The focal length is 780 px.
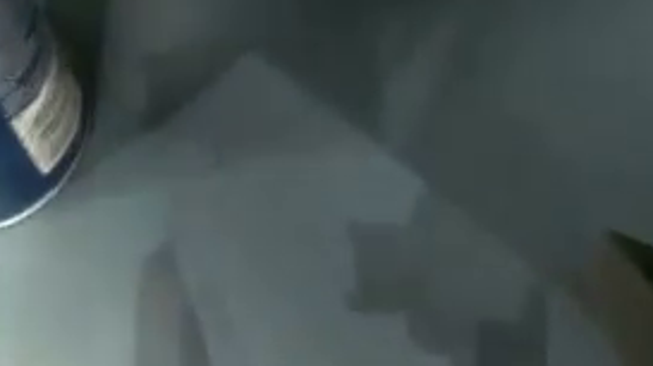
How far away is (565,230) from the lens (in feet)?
0.814

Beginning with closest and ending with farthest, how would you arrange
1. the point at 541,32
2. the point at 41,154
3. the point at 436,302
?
the point at 41,154
the point at 436,302
the point at 541,32

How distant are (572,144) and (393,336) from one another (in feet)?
0.284

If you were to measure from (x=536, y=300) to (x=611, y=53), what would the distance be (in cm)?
8.9

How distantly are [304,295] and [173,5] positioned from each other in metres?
0.102

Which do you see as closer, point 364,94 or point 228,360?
point 228,360

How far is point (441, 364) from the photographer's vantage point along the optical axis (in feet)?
0.740

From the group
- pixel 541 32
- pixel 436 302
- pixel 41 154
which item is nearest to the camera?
pixel 41 154

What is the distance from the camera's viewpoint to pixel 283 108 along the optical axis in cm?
24.6

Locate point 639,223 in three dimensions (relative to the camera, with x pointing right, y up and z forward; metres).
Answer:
(0.096, -0.013, 0.254)

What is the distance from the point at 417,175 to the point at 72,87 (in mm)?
105

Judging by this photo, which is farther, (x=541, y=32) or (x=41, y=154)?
(x=541, y=32)

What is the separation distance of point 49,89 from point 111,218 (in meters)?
0.053

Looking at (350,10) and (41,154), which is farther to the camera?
(350,10)

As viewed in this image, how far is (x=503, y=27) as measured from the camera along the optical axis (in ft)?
0.884

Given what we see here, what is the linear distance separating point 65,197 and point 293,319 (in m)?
0.075

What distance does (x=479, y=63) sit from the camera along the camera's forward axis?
263mm

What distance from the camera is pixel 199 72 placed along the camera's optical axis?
0.804 feet

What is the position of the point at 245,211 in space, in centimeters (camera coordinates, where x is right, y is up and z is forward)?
(-2.5, -0.9, 23.1)

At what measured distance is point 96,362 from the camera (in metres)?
0.207

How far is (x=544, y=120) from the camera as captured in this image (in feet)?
0.854

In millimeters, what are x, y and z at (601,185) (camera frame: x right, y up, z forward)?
(85, -2, 256)

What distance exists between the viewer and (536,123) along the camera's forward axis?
0.259 metres
